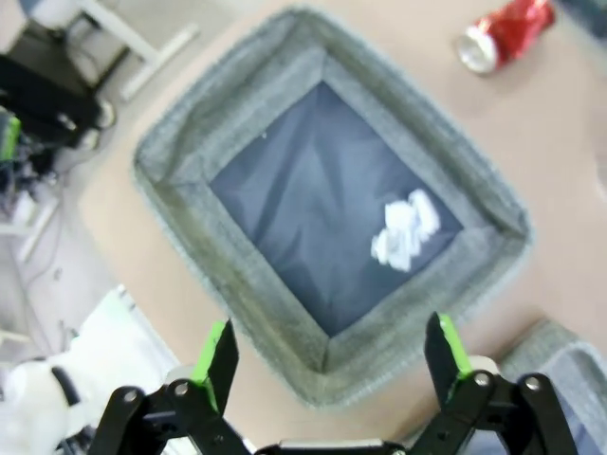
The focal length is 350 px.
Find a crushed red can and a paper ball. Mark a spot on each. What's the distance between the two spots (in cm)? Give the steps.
Crushed red can: at (502, 34), depth ~ 25.8 cm
Paper ball: at (405, 228), depth ~ 30.4 cm
Offset in the image plane ~ 21.5 cm
Depth offset = 30.4 - 25.8 = 4.6 cm
Total distance = sqrt(offset in the image plane**2 + depth offset**2) = sqrt(21.5**2 + 4.6**2) = 22.0 cm
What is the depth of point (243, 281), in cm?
33.0
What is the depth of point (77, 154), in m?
1.533
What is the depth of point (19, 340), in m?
1.561
